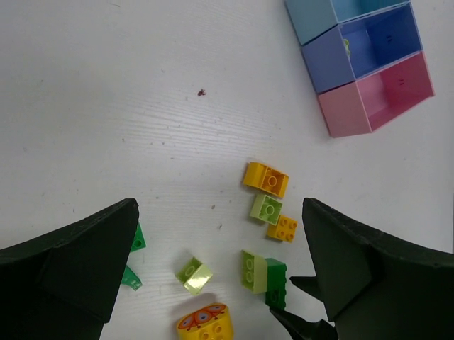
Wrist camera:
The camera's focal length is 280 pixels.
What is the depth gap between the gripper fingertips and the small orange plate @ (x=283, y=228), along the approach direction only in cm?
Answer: 9.5cm
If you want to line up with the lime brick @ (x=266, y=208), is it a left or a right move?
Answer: right
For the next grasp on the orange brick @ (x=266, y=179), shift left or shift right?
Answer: right
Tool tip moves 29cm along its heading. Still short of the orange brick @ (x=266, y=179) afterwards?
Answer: no
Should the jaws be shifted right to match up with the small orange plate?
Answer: yes
